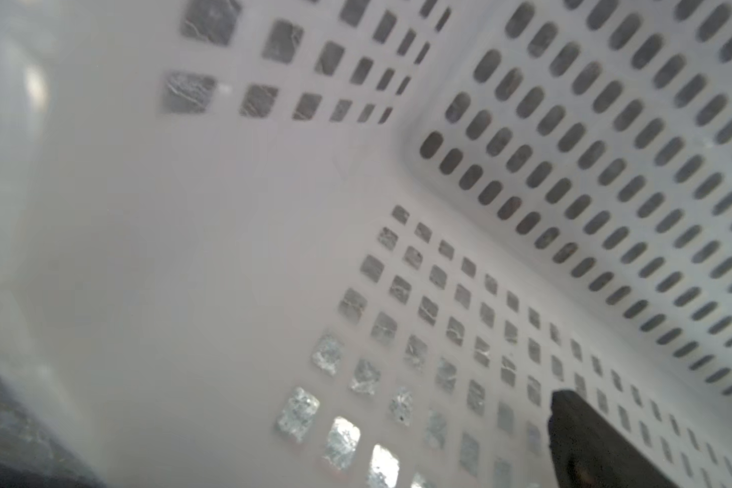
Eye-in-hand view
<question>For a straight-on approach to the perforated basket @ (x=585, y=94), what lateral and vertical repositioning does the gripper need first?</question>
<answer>7.6 cm to the right, then 6.7 cm up</answer>
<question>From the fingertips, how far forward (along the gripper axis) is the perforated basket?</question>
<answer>~8.3 cm</answer>
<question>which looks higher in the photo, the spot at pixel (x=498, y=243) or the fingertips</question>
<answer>the spot at pixel (x=498, y=243)</answer>
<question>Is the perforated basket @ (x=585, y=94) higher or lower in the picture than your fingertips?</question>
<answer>higher</answer>
